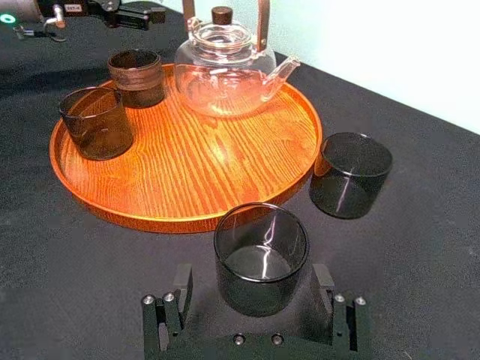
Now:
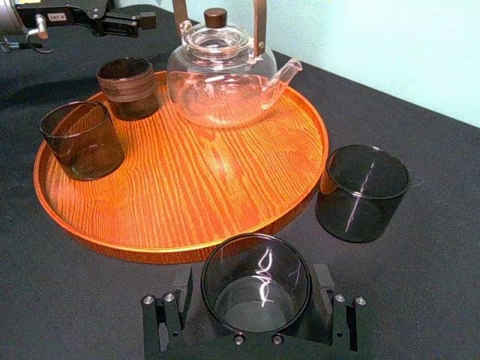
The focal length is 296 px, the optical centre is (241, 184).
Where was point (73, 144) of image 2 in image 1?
[88, 125]
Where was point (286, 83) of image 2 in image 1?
[284, 79]
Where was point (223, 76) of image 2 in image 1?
[227, 70]
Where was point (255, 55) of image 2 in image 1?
[257, 50]
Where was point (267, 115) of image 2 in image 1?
[265, 107]
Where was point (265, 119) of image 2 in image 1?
[263, 111]
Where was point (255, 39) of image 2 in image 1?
[258, 36]
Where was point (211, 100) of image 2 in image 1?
[214, 92]
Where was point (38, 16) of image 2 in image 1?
[56, 6]
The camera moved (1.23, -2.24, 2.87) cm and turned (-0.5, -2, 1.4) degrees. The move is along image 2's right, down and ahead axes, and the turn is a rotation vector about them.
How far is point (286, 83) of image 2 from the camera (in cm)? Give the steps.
Same point in image 1: (284, 79)
Lens distortion: small
With the camera's turn undone = (284, 79) rotated by (0.5, 2, -1.4) degrees = (292, 74)
Disparity in y = 74 - 83 = -9 px, too small to triangulate
Depth ≈ 33.3 cm
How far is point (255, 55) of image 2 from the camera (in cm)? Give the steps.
Same point in image 1: (257, 50)
Lens distortion: small
With the camera's turn undone = (257, 50) rotated by (0.5, 2, -1.4) degrees = (264, 46)
Disparity in x = 264 - 255 = 9 px, too small to triangulate
Depth ≈ 32.3 cm
